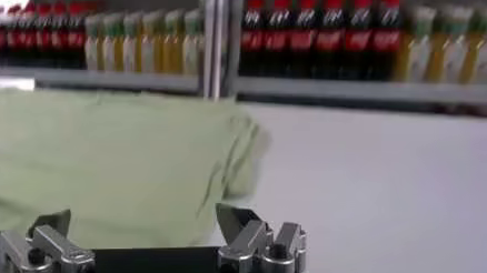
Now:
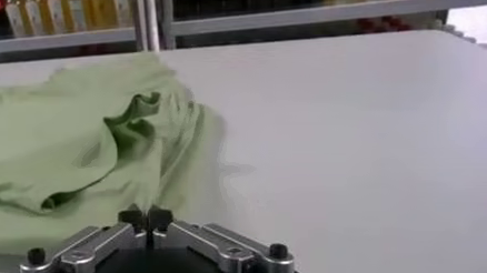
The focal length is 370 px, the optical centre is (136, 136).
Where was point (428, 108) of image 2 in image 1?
out of view
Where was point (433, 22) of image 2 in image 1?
out of view
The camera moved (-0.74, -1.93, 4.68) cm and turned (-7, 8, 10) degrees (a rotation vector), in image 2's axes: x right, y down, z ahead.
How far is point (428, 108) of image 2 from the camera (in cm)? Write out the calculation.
Match in image 1: out of view, so can't triangulate
Depth ~ 36.6 cm
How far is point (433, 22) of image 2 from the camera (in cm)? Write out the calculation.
Match in image 1: out of view, so can't triangulate
Depth ~ 116.5 cm
